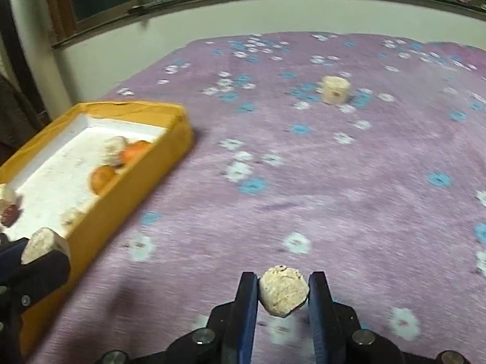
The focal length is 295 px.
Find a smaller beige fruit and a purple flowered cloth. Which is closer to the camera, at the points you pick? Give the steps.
Smaller beige fruit: at (284, 292), depth ≈ 11.4 cm
Purple flowered cloth: at (427, 190), depth ≈ 22.7 cm
Compare the depths: 11.4 < 22.7
Closer to the camera: smaller beige fruit
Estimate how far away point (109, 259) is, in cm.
19.8
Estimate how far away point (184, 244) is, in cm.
20.6
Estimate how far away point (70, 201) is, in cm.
24.8
